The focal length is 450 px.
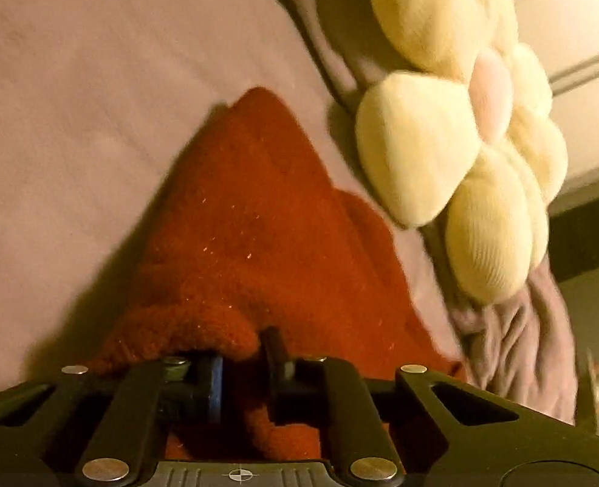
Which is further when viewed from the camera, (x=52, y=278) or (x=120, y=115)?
(x=120, y=115)

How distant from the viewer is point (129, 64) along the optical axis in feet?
0.71

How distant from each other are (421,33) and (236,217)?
0.35m

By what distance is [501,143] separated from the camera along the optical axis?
0.61m

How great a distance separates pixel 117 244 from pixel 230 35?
0.709 ft

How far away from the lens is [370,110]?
0.42 metres

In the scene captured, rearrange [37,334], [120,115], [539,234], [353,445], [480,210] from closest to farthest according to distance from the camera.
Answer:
[353,445] < [37,334] < [120,115] < [480,210] < [539,234]

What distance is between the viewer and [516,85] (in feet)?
2.10

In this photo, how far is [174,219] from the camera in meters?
0.18

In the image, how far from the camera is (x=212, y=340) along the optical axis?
12.4 centimetres

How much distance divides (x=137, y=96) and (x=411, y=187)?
303 mm

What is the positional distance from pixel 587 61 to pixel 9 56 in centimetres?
221.4

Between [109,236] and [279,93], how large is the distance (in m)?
0.23

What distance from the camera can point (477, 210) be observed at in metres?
0.51

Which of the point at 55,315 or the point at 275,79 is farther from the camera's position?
the point at 275,79

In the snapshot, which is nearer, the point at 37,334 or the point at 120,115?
the point at 37,334

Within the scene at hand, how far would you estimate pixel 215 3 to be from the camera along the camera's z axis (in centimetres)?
32.1

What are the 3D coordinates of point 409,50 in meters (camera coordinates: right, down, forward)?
(0.121, -0.201, 0.444)

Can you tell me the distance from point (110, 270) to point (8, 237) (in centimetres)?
4.5

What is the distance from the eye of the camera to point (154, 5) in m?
0.25

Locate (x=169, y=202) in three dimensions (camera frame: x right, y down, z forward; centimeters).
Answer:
(-5.6, -1.7, 19.0)

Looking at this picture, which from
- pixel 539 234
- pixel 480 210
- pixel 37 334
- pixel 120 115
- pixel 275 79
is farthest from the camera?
pixel 539 234

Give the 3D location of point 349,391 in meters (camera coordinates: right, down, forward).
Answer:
(0.011, 0.030, 0.090)
